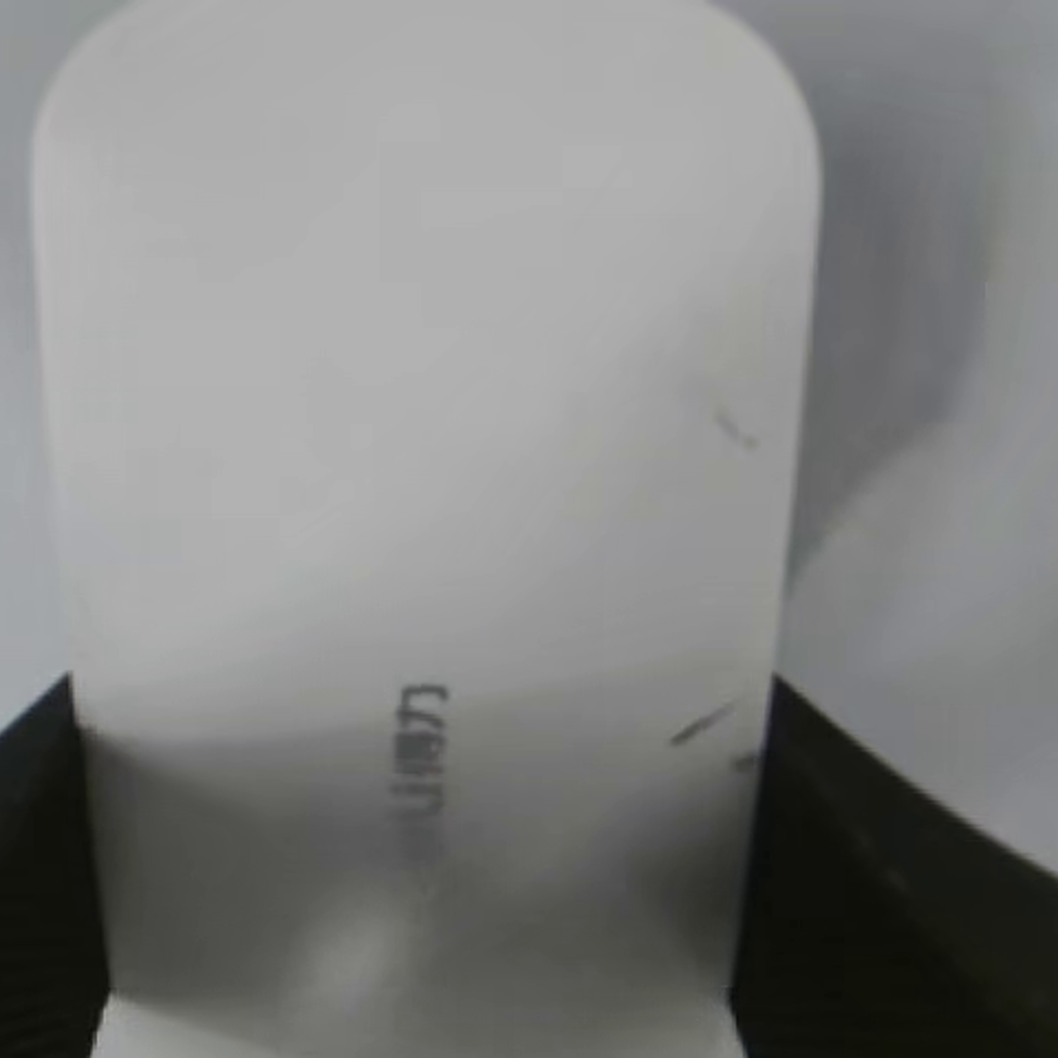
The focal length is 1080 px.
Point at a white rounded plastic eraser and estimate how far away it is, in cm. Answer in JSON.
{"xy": [424, 292], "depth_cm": 8.5}
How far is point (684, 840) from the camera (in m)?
0.096
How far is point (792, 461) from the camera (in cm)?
8.8
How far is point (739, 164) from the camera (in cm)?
8.2
